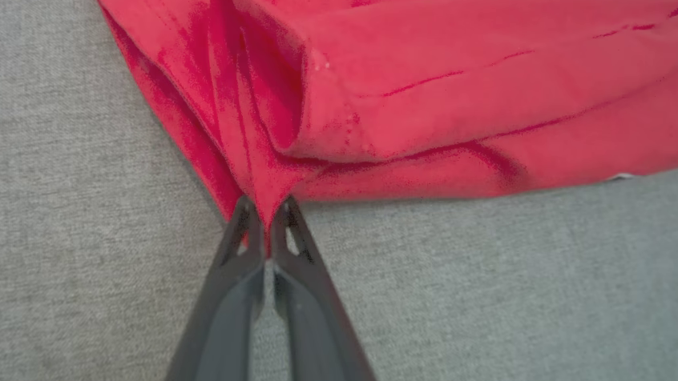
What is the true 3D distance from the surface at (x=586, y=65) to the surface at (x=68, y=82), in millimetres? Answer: roughly 190 millimetres
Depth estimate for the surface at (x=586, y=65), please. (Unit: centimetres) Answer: roughly 16.1 centimetres
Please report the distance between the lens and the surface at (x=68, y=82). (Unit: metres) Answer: roughly 0.120 metres
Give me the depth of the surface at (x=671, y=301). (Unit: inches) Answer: roughly 7.0 inches
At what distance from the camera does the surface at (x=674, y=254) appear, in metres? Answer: roughly 0.183 metres
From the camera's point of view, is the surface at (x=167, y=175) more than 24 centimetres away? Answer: nope
